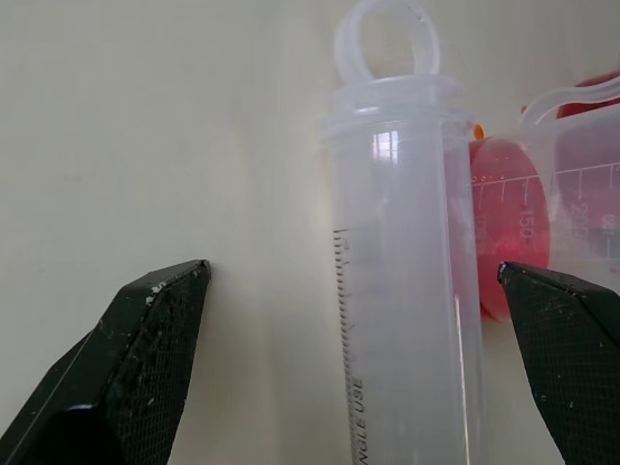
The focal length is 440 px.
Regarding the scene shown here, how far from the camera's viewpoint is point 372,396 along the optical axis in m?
0.102

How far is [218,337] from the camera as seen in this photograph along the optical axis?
98 mm

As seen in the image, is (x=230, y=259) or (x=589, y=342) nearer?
(x=589, y=342)

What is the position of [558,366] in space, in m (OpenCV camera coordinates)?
(0.044, 0.024, 0.077)

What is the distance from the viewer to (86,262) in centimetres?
9.0

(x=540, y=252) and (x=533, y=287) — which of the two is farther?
(x=540, y=252)

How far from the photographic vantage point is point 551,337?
0.261 ft

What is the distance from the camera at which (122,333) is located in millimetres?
64

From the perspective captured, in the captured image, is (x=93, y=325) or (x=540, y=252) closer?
(x=93, y=325)

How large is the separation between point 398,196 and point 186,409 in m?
0.066

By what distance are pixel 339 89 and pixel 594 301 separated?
0.253ft

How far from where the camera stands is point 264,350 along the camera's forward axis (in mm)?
104

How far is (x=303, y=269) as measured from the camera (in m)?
0.113

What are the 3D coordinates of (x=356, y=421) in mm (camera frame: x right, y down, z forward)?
(11, 47, 106)

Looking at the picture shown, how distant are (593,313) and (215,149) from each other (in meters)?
0.084

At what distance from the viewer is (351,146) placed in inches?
4.25

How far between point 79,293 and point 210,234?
30mm
